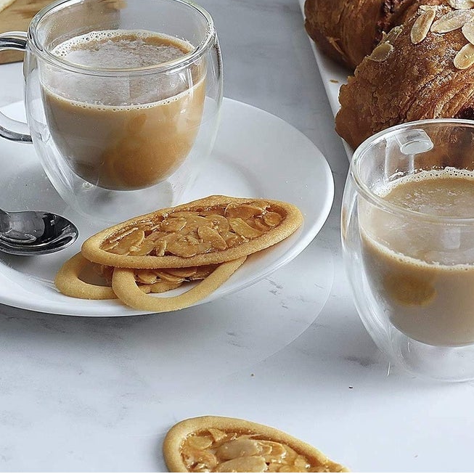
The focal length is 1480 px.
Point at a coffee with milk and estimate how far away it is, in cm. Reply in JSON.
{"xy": [124, 106], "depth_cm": 62.3}
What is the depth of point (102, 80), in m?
0.62
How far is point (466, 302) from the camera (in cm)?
54.8
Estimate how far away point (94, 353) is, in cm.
58.1
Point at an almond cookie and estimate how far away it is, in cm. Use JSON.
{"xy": [194, 233], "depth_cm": 59.7}
